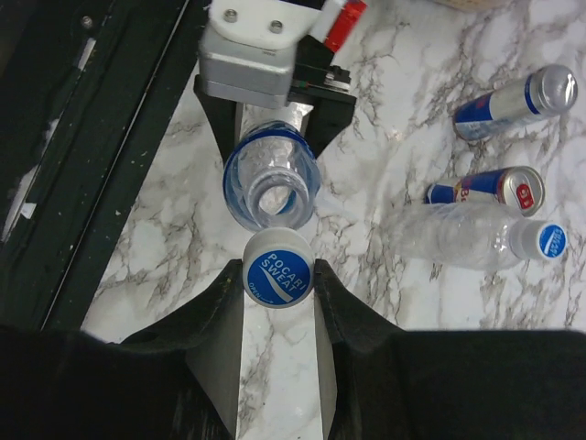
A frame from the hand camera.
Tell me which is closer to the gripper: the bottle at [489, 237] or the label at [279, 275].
The label.
